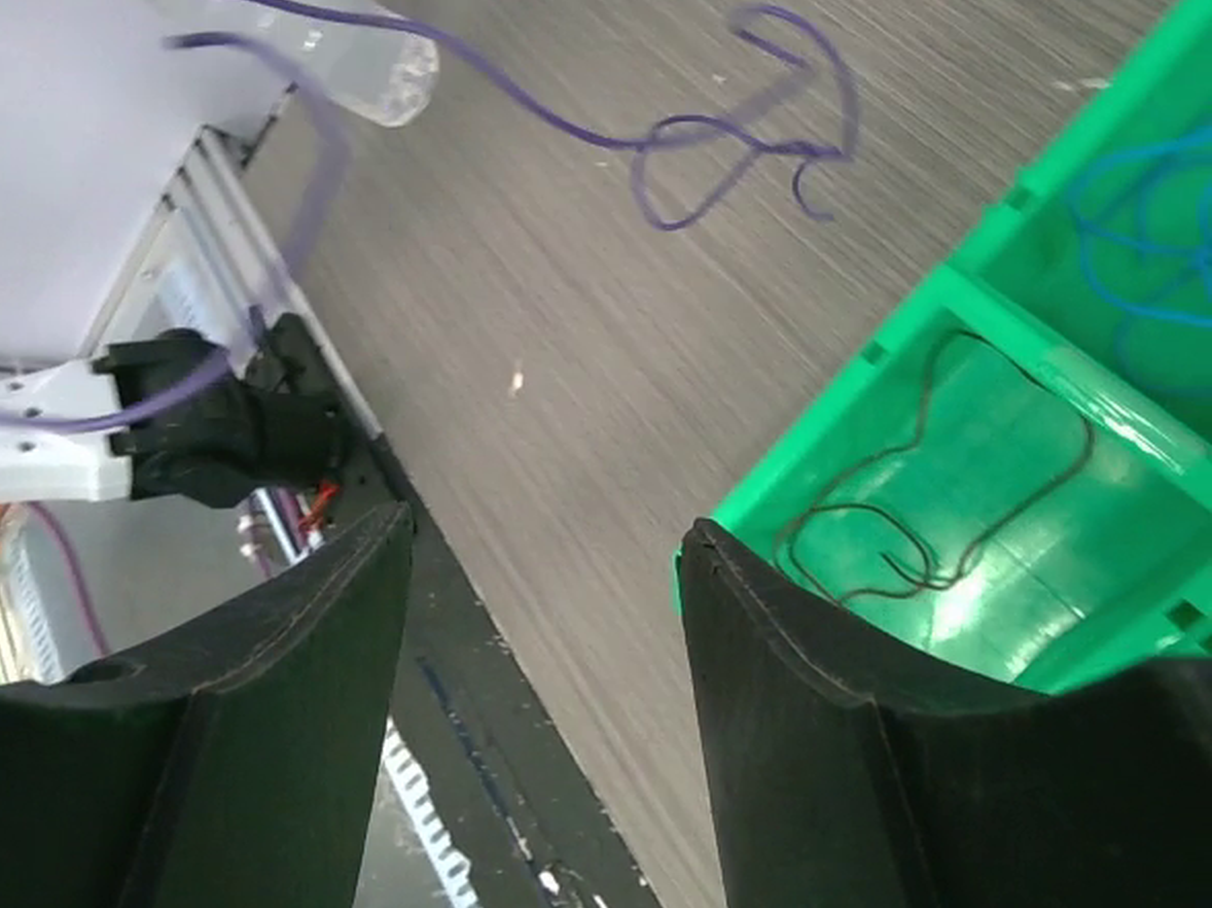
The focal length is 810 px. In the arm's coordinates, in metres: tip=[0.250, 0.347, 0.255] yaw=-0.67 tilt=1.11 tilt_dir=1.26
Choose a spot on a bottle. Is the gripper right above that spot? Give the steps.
Bottle: at (377, 73)
Going straight down, the gripper lands at: (867, 533)
Offset right in the picture ≈ -0.265 m
Offset up in the picture ≈ 0.276 m
Picture right, in the arm's axes = (cos(yaw), sin(yaw)) = (cos(-0.67), sin(-0.67)) = (0.784, -0.621)
Picture up, in the arm's axes = (-sin(yaw), cos(yaw)) = (0.621, 0.784)
Move = offset right × picture right + offset up × picture up = -0.265 × (0.784, -0.621) + 0.276 × (0.621, 0.784) = (-0.036, 0.381) m
Goal = tip + move = (0.250, 0.347) + (-0.036, 0.381) = (0.214, 0.728) m
Length of the move = √((-0.036)² + 0.381²) = 0.383 m
Lined up (within 0.02 m)? 0.383 ≥ 0.02, so no
